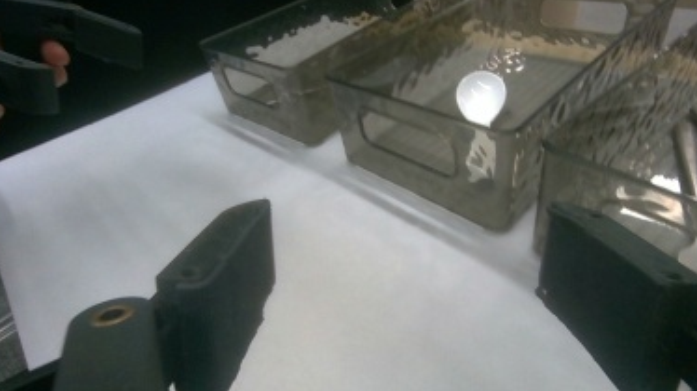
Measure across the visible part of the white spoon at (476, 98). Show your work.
Physical size ≈ 4.1 cm
Edges: (457, 98), (505, 98)
Apparent size = 505 - 457 = 48 px
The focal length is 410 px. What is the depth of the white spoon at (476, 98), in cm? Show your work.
Depth = focal length × physical size / apparent size = 410 × 4.1 / 48 = 35.0 cm
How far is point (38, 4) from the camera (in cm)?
23.6
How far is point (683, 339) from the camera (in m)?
0.06
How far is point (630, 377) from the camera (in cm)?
6.8
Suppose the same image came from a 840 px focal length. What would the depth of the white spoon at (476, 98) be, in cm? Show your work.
Depth = focal length × physical size / apparent size = 840 × 4.1 / 48 = 71.7 cm
